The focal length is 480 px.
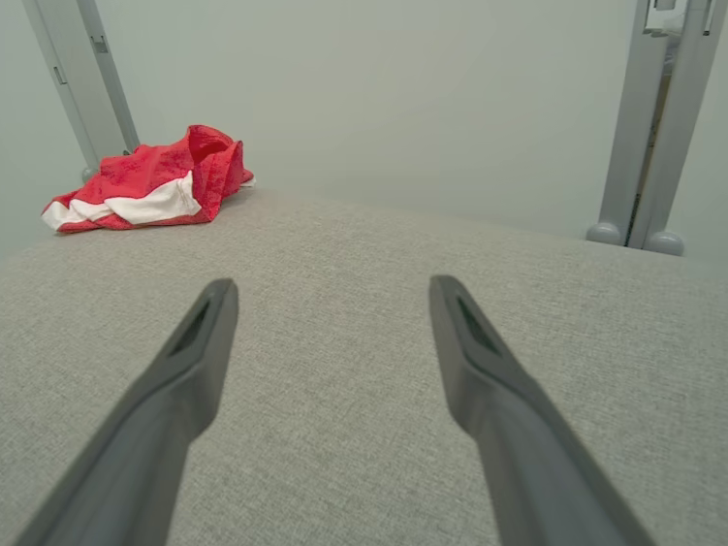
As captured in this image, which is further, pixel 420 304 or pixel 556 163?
pixel 556 163

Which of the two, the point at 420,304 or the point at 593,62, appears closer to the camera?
the point at 420,304

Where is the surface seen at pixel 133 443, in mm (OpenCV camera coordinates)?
(-32, 24, 65)

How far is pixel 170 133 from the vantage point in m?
0.987

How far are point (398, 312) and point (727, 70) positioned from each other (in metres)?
0.467

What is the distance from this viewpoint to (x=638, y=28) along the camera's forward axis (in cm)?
52.2

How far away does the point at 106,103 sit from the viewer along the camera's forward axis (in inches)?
39.34

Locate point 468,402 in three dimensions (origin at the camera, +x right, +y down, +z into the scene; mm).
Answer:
(18, 23, 87)

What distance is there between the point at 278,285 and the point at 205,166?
0.194 m

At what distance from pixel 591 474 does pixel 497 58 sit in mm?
625

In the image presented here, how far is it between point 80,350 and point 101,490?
28.5 cm

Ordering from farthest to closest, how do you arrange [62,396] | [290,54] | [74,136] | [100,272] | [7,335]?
[74,136]
[290,54]
[100,272]
[7,335]
[62,396]

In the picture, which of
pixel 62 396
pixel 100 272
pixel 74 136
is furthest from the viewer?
pixel 74 136

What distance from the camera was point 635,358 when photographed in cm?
26.1

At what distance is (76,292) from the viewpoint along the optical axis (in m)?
0.361

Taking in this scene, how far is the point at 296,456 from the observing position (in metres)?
0.223

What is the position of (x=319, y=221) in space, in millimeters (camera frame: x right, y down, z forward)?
(-40, -47, 434)

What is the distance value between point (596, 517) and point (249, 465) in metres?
0.187

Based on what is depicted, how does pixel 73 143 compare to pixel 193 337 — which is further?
pixel 73 143

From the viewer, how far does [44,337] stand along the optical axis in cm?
31.4

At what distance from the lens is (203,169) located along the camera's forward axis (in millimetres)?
457

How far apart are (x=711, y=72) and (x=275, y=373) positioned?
547mm

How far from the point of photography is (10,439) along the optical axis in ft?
0.804
